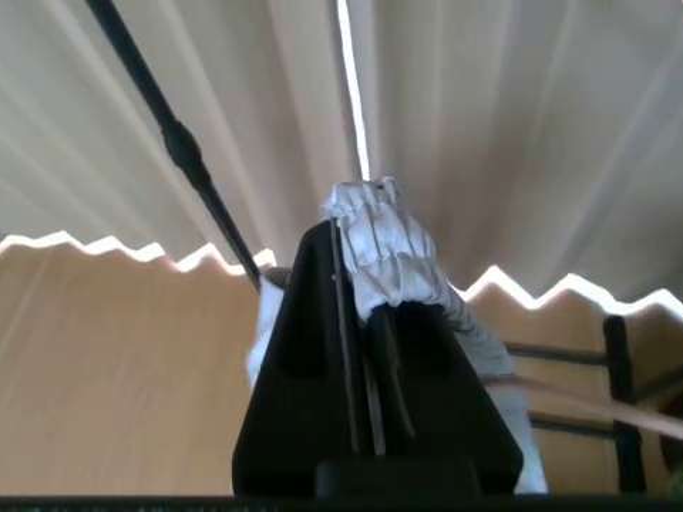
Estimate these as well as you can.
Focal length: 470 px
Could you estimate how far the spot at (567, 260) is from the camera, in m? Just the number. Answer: 1.098
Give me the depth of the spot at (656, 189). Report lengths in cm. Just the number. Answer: 86.5
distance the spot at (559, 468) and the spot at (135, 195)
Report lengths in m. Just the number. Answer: 1.202
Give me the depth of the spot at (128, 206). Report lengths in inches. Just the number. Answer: 48.5
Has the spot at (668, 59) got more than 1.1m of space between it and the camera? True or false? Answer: false
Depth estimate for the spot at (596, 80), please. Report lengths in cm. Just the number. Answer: 69.2
